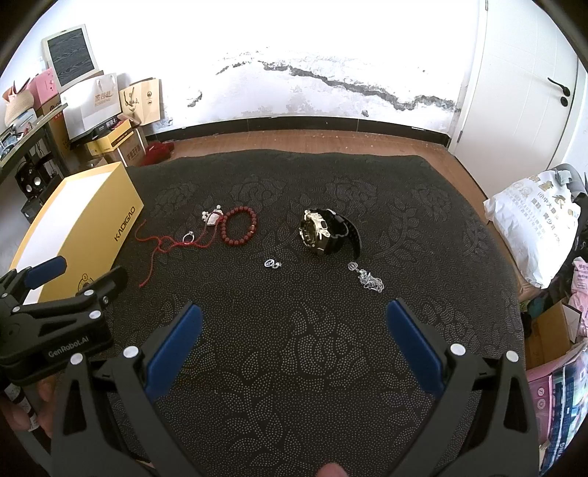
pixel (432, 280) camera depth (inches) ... 10.3
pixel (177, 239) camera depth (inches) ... 12.2
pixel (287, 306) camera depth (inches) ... 9.8
